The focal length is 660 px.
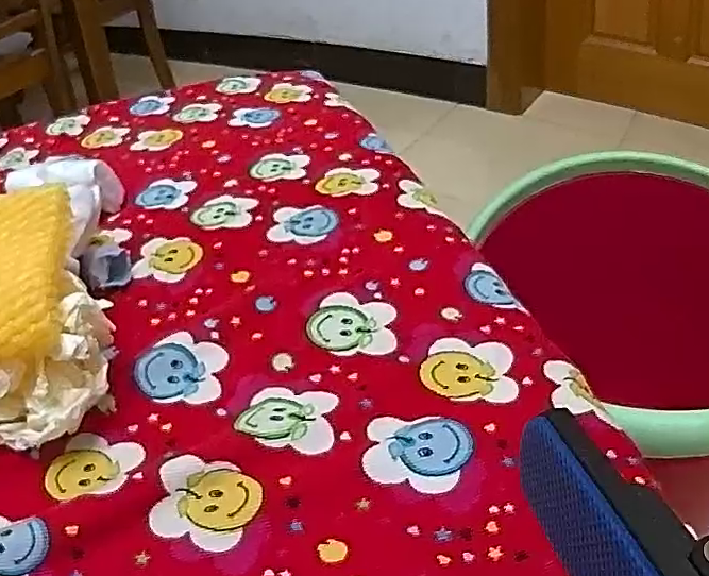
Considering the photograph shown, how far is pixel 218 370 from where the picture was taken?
0.262 metres

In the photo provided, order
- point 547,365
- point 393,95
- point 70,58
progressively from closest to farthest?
point 547,365
point 70,58
point 393,95

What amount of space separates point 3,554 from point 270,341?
137 mm

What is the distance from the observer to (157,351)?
26.6 centimetres

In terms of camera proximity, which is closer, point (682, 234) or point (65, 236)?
point (65, 236)

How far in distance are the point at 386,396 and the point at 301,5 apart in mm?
1926

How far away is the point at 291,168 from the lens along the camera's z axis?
400mm

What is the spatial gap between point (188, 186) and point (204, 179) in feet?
0.043

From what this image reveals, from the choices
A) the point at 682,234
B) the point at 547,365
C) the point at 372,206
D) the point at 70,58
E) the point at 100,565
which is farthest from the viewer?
the point at 70,58

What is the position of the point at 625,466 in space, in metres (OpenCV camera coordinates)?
(0.095, 0.062, 0.209)

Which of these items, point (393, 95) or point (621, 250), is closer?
point (621, 250)

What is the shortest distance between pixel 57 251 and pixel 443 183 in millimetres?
1332

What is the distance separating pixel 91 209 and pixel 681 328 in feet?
1.397

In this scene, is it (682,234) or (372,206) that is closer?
(372,206)

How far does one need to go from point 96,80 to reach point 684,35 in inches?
62.13

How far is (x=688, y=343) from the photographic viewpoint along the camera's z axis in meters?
0.469

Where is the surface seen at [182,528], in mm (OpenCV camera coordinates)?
(-54, 80, 200)

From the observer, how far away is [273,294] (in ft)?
0.970

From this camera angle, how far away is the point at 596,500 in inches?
3.44

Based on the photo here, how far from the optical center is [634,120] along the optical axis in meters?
1.685

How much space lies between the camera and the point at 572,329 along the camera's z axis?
50.4 centimetres

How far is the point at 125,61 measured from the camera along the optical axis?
2.322 m

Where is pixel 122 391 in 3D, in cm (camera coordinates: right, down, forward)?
(-9.3, 4.4, 25.5)
